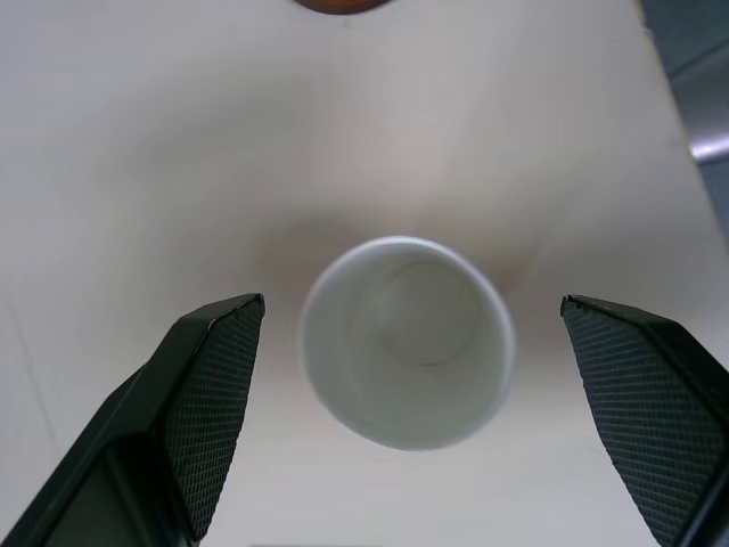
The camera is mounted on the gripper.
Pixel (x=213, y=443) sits 7.2 cm from the camera.
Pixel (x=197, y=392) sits 6.7 cm from the camera.
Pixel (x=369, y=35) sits 22.8 cm from the camera.
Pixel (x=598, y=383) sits 9.0 cm from the camera.
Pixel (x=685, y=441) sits 6.5 cm from the camera.
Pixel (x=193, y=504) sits 6.5 cm from the camera.
